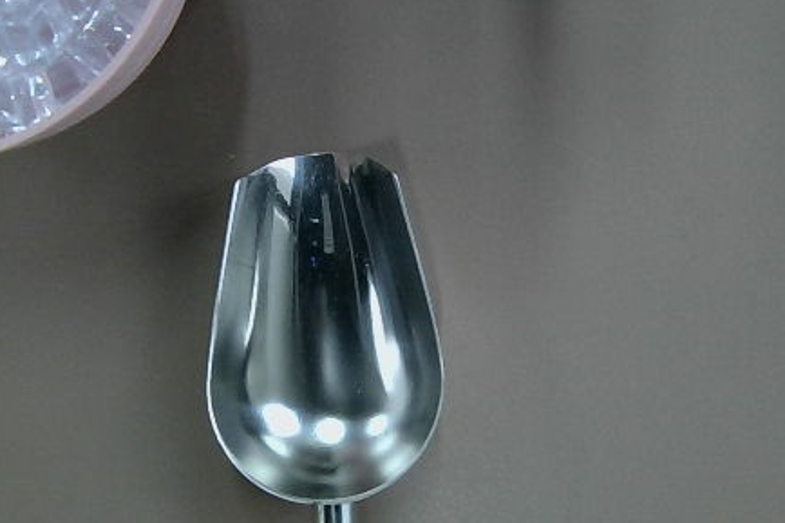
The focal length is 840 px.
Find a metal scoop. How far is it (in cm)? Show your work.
Pixel: (326, 375)
Opposite edges: (215, 431), (422, 450)
Size in the image = √((422 - 215)² + (450 - 431)²) = 208 px
Real size ≈ 8.4 cm
Depth = focal length × real size / size in the image = 840 × 8.4 / 208 = 33.9 cm
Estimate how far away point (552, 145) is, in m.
0.37
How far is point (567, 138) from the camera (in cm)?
36.7
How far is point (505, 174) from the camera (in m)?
0.37
